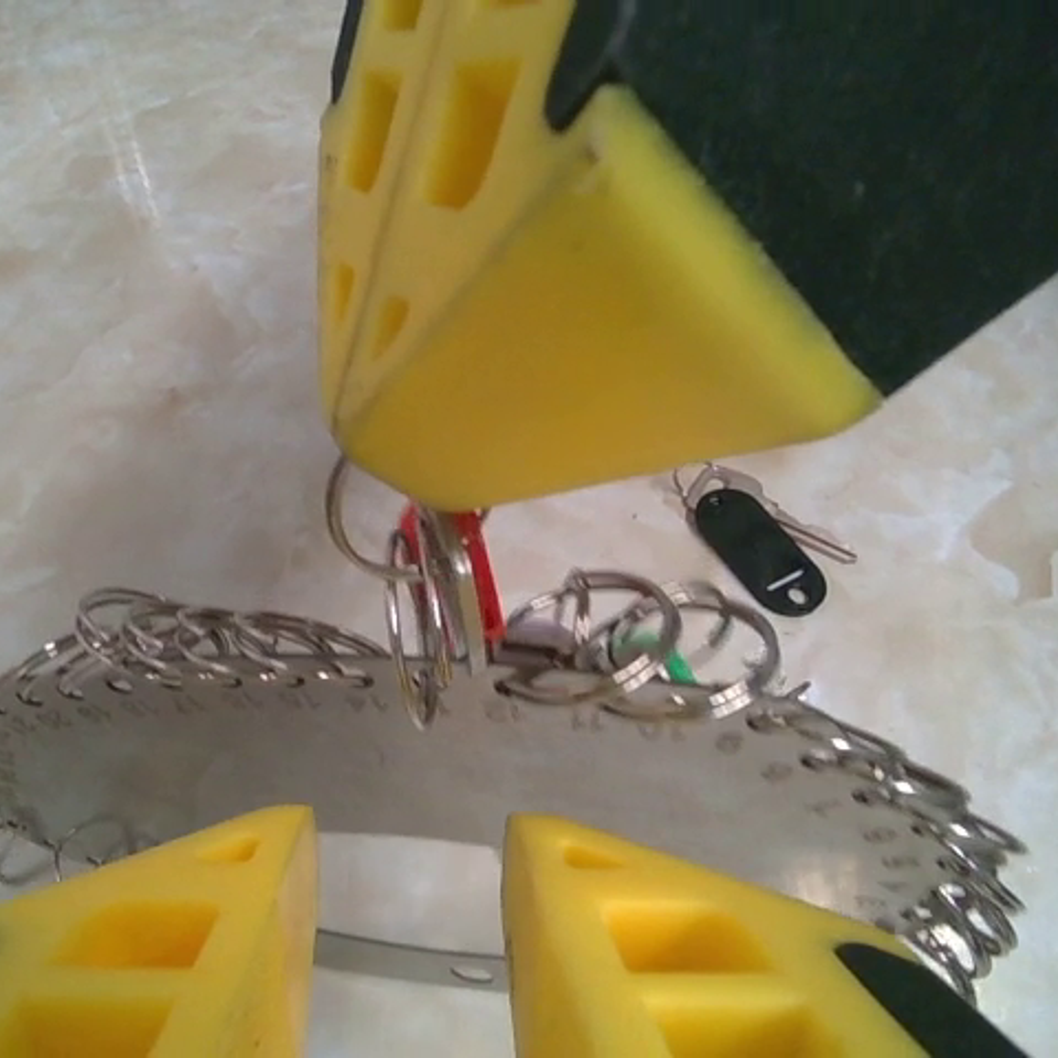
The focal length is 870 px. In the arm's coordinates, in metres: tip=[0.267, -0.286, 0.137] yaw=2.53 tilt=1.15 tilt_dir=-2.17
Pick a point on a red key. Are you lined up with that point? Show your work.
Red key: pixel (448, 563)
Where the gripper would land, going straight down: (427, 1057)
Offset right in the image ≈ 0.004 m
Offset up in the image ≈ 0.024 m
Image right, in the arm's axes = (cos(yaw), sin(yaw)) = (cos(2.53), sin(2.53)) = (-0.819, 0.574)
Image up, in the arm's axes = (-sin(yaw), cos(yaw)) = (-0.574, -0.819)
Move = offset right · image right + offset up · image up = 0.004 · (-0.819, 0.574) + 0.024 · (-0.574, -0.819) = (-0.017, -0.017) m
Goal = tip + move = (0.267, -0.286) + (-0.017, -0.017) = (0.250, -0.303) m
Length of the move = √((-0.017)² + (-0.017)²) = 0.024 m
Lined up (within 0.02 m)? 0.024 ≥ 0.02, so no
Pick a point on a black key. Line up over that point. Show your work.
Black key: pixel (757, 552)
Where the gripper would land, going straight down: (427, 1057)
Offset right in the image ≈ 0.101 m
Offset up in the image ≈ 0.132 m
Image right, in the arm's axes = (cos(yaw), sin(yaw)) = (cos(2.53), sin(2.53)) = (-0.819, 0.574)
Image up, in the arm's axes = (-sin(yaw), cos(yaw)) = (-0.574, -0.819)
Move = offset right · image right + offset up · image up = 0.101 · (-0.819, 0.574) + 0.132 · (-0.574, -0.819) = (-0.158, -0.050) m
Goal = tip + move = (0.267, -0.286) + (-0.158, -0.050) = (0.109, -0.336) m
Length of the move = √((-0.158)² + (-0.050)²) = 0.166 m
Lined up already (within 0.02 m)? 0.166 ≥ 0.02, so no
